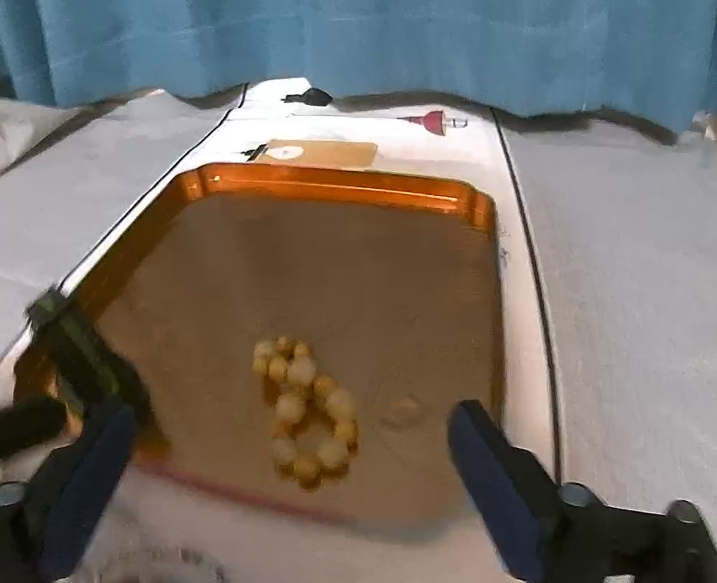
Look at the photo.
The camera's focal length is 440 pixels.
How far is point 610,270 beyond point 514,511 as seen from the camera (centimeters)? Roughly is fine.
The gap is 19cm.

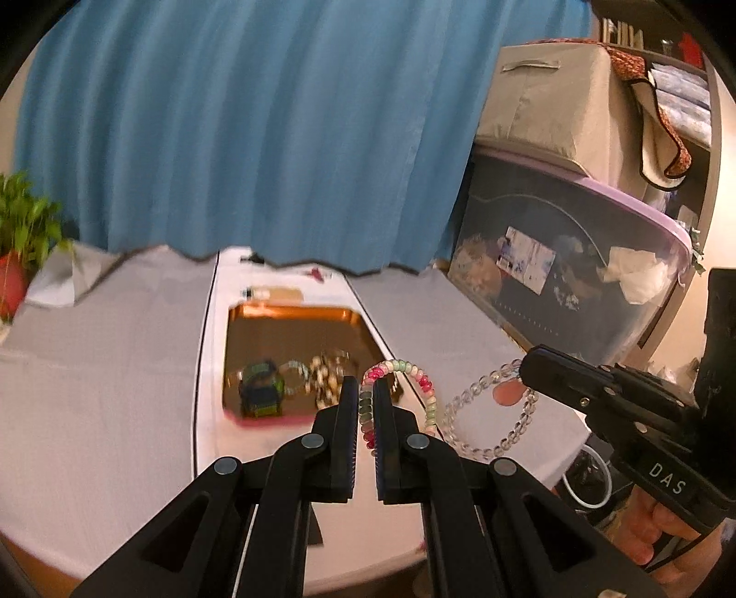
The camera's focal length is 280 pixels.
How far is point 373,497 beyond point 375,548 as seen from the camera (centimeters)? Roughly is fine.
The gap is 5cm.

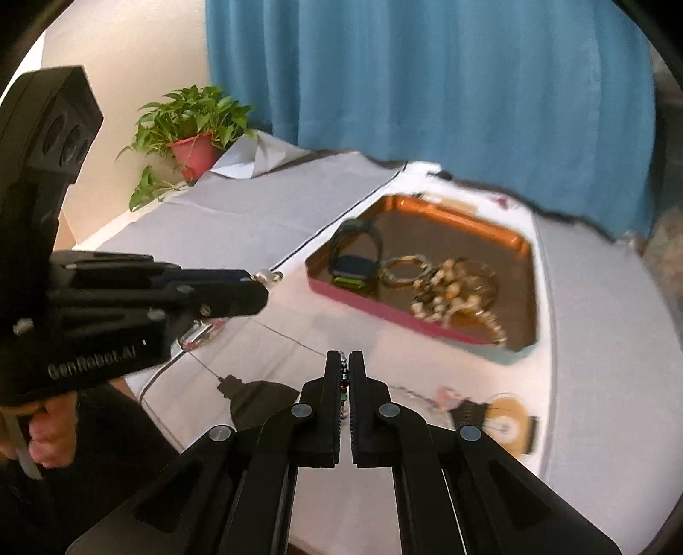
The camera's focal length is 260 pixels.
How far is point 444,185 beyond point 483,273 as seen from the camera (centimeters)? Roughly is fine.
The gap is 24cm.

